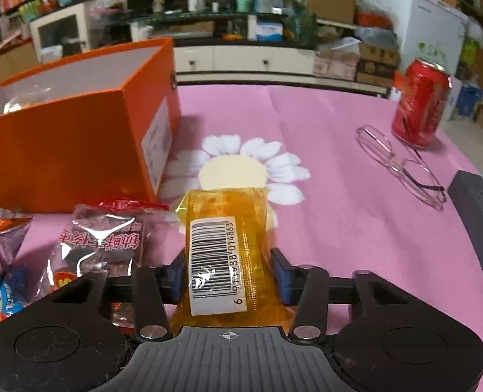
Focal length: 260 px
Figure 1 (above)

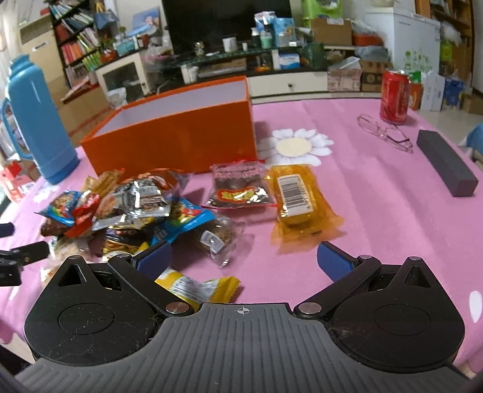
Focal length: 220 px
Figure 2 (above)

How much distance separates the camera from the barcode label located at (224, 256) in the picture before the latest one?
Its depth is about 117 millimetres.
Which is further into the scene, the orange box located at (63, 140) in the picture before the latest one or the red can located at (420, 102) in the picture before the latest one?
Probably the red can.
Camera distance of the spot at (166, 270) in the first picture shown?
Somewhere near 95 millimetres.
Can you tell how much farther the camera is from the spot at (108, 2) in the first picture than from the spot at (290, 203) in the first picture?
It's 957 millimetres farther away.
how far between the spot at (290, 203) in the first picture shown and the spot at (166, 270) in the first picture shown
About 139 millimetres.
